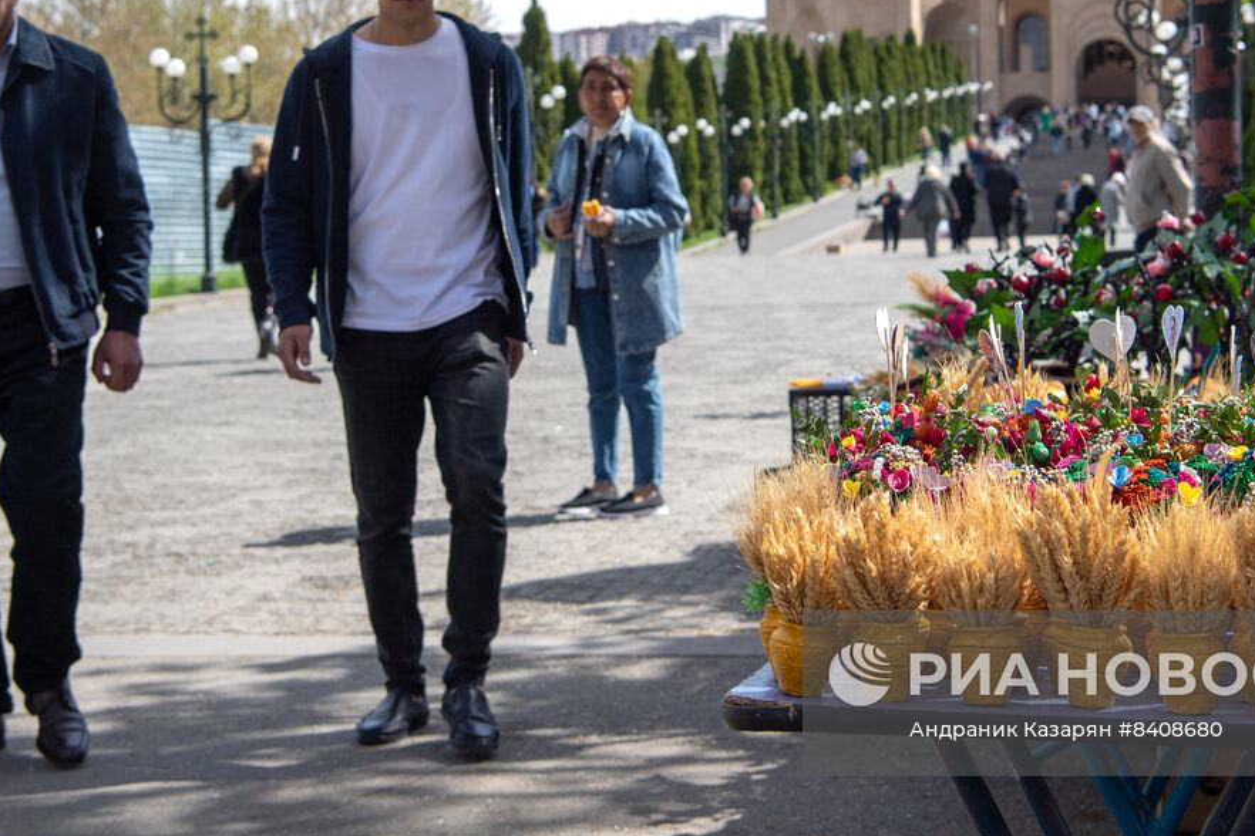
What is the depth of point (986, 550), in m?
2.727
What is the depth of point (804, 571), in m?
2.771
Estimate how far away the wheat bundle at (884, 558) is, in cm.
273.4
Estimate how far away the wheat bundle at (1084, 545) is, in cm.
269.3
